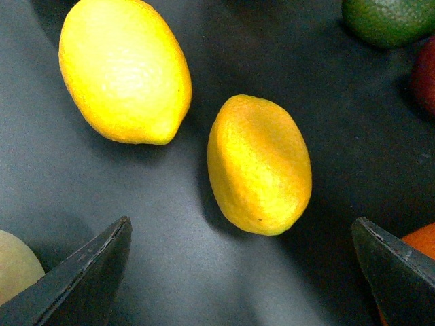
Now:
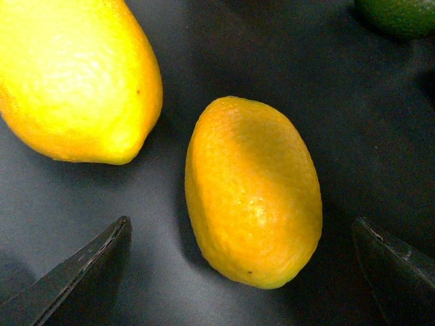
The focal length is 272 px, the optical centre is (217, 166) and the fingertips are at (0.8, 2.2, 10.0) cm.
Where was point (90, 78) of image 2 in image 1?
[147, 80]
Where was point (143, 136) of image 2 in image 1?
[179, 123]
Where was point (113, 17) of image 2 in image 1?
[161, 36]
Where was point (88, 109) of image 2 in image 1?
[146, 103]
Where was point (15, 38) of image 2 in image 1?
[97, 51]
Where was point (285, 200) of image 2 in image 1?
[285, 168]
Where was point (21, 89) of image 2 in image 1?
[100, 87]
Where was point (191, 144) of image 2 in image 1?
[214, 130]
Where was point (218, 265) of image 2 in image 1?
[236, 217]
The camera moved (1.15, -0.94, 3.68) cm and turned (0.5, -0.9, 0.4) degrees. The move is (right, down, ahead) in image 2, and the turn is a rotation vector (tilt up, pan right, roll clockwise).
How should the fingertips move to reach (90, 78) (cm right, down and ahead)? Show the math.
In image 1: (147, 80)
Lens distortion: small
Corrected for the turn = (147, 80) rotated by (-0.5, 0.9, -0.4) degrees = (151, 83)
Disparity in x = 151 - 90 = 61 px
Pixels from centre = 151 - 217 = -66 px
Depth = (focal length × move right - pixels from centre × move ahead) / disparity = (272 × 1.15 - (-66) × 3.68) / 61 = (312.8 - (-242.88)) / 61 = 555.68 / 61 = 9.1 cm
Right of the camera = (x - centre x) × depth / focal length = (90 - 217) × 9.1 / 272 = -4.2 cm
Down from the camera = (y - centre y) × depth / focal length = (78 - 166) × 9.1 / 272 = -2.9 cm
Offset = (right, down, depth) - fingertips = (-4.2, -2.9, 9.1) - (0.8, 2.2, 10.0) = (-5.0, -5.1, -0.9) cm
Between the fingers? no
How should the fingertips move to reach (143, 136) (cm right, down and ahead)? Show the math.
In image 1: (179, 123)
Lens distortion: small
Corrected for the turn = (179, 123) rotated by (-0.5, 0.9, -0.4) degrees = (183, 126)
Disparity in x = 183 - 143 = 40 px
Pixels from centre = 183 - 217 = -34 px
Depth = (focal length × move right - pixels from centre × move ahead) / disparity = (272 × 1.15 - (-34) × 3.68) / 40 = (312.8 - (-125.12)) / 40 = 437.92 / 40 = 10.9 cm
Right of the camera = (x - centre x) × depth / focal length = (143 - 217) × 10.9 / 272 = -3.0 cm
Down from the camera = (y - centre y) × depth / focal length = (136 - 166) × 10.9 / 272 = -1.2 cm
Offset = (right, down, depth) - fingertips = (-3.0, -1.2, 10.9) - (0.8, 2.2, 10.0) = (-3.8, -3.4, 0.9) cm
Between the fingers? no
